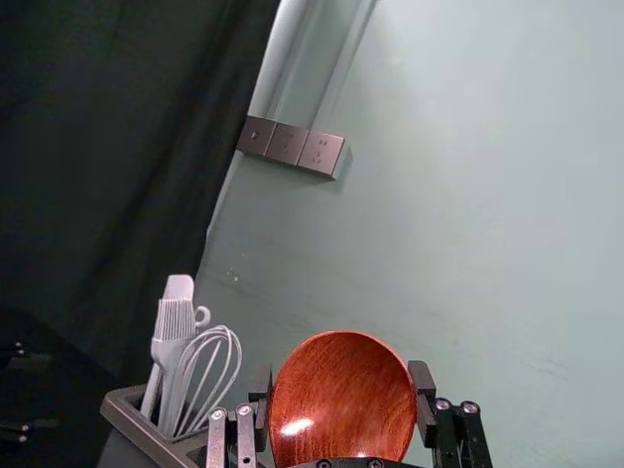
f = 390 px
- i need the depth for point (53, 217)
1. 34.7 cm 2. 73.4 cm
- 2. 73.4 cm
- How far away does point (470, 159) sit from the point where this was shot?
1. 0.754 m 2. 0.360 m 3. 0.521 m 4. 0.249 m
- 1. 0.754 m
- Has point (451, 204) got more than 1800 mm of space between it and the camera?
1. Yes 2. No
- 2. No
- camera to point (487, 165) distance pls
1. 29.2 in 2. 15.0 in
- 1. 29.2 in
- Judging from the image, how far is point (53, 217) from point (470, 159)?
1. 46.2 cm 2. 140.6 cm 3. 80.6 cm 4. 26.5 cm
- 3. 80.6 cm
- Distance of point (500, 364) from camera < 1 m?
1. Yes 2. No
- 1. Yes
